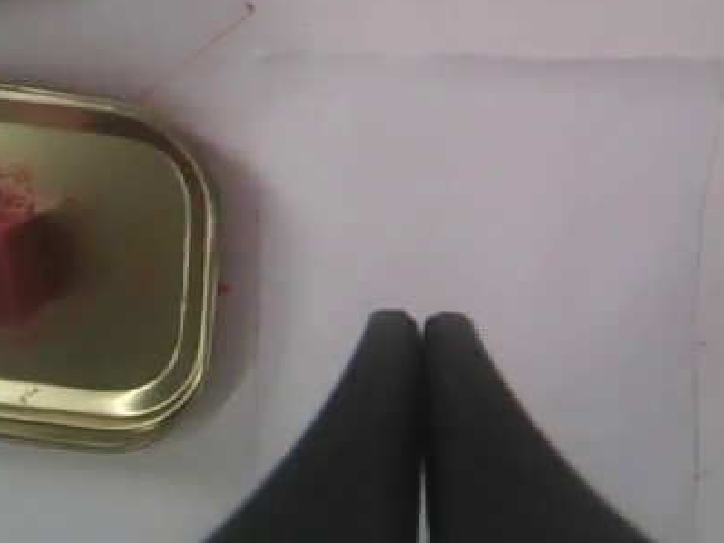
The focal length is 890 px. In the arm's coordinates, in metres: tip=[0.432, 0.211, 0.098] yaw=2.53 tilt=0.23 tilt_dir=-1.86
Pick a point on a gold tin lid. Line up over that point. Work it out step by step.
Gold tin lid: at (86, 358)
Going straight down, the gripper lands at: (433, 262)
Gap right in the image: about -0.083 m
Gap up in the image: about -0.026 m
Image right, in the arm's axes = (cos(yaw), sin(yaw)) = (cos(2.53), sin(2.53)) = (-0.819, 0.574)
Image up, in the arm's axes = (-sin(yaw), cos(yaw)) = (-0.574, -0.819)
Move = gap right * image right + gap up * image up = -0.083 * (-0.819, 0.574) + (-0.026) * (-0.574, -0.819) = (0.083, -0.026) m
New position = tip + move = (0.432, 0.211) + (0.083, -0.026) = (0.515, 0.185) m
Distance to move = sqrt(0.083^2 + (-0.026)^2) = 0.087 m
Lined up before the move (within 0.02 m)? 0.087 >= 0.02, so no
